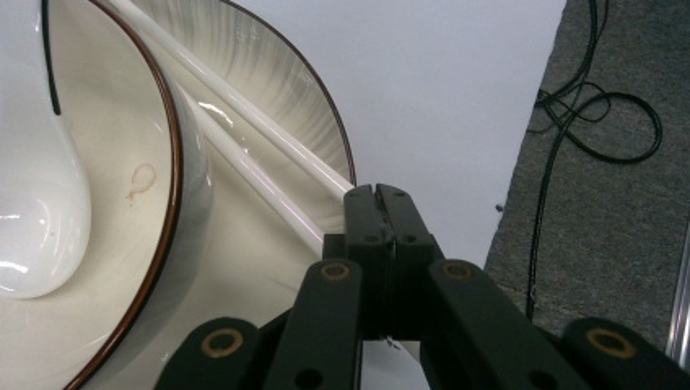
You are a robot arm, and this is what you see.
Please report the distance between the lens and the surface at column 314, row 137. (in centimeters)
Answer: roughly 13.5 centimeters
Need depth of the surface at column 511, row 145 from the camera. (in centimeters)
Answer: roughly 15.9 centimeters
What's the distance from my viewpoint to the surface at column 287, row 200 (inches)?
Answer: roughly 4.9 inches
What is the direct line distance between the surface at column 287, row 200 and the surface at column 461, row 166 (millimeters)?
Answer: roughly 80 millimeters
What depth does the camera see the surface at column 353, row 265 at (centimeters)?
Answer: roughly 7.3 centimeters
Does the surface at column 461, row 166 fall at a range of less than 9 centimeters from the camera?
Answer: no
